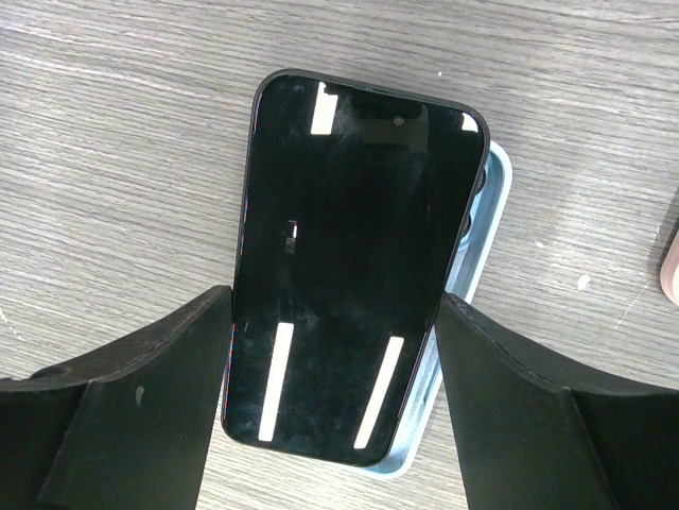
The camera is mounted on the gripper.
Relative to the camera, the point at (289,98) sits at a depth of 12.2 centimetres.
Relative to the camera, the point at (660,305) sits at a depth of 15.7 centimetres.
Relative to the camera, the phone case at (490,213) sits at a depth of 15.0 centimetres.
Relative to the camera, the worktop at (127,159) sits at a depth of 18.0 centimetres.
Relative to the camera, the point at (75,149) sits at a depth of 18.3 centimetres.
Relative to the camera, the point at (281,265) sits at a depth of 14.3 centimetres.
